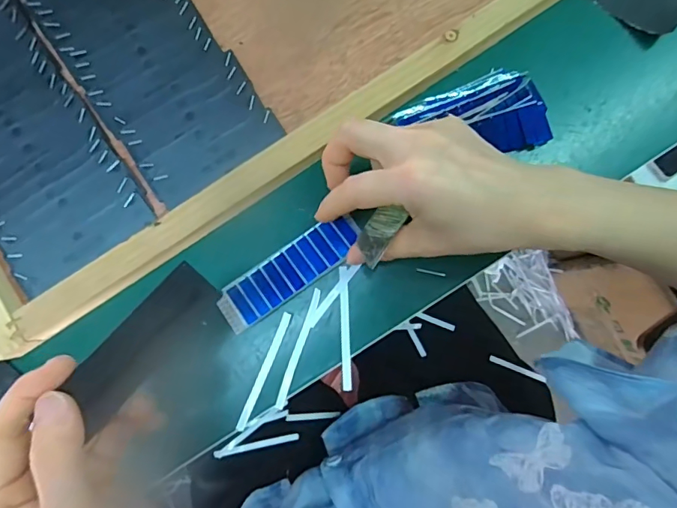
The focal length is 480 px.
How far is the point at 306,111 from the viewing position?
329 mm

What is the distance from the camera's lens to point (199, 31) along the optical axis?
0.333m

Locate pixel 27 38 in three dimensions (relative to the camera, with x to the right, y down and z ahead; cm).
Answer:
(-21.5, -14.9, 33.7)

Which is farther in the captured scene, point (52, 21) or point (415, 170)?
point (52, 21)

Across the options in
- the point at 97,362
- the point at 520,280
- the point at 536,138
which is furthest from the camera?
the point at 520,280

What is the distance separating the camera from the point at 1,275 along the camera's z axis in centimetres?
31.7

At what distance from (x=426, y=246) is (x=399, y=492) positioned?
141mm

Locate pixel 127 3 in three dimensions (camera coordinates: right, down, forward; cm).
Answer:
(-14.9, -17.7, 33.8)

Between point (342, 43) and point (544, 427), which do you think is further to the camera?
point (342, 43)

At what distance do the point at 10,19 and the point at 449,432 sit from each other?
403mm

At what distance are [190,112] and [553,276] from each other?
0.902 metres

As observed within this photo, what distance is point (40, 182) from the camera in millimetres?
328

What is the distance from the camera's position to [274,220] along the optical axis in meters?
0.327

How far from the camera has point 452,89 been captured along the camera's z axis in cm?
32.7

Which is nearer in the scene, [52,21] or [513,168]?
[513,168]

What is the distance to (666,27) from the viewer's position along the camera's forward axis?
0.322 meters

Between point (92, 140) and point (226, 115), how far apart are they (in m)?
0.090

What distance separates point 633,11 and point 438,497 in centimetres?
34.8

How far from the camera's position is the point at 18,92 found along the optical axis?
33.3 centimetres

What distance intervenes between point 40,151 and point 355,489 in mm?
306

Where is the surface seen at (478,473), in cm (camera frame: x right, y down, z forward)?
(7.1, 11.0, 25.0)

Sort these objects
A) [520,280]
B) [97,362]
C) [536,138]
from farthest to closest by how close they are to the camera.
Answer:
[520,280], [536,138], [97,362]

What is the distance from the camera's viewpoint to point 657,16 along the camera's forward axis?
32.5 cm
